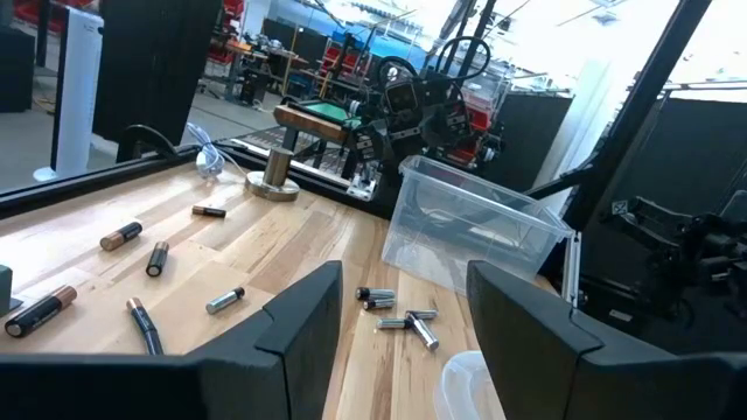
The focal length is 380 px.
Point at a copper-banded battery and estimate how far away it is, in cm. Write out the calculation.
Pixel: (112, 240)
Opposite edges: (101, 247), (140, 226)
Apparent size = √((140 − 101)² + (247 − 226)²) = 44 px
Real size ≈ 4.6 cm
Distance from the camera = focal length × real size ÷ apparent size = 380 × 4.6 ÷ 44 = 39.7 cm
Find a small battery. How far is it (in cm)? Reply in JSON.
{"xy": [199, 210], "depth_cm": 52.2}
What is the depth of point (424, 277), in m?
0.579
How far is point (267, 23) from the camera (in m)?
4.840
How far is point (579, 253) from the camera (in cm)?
74.6
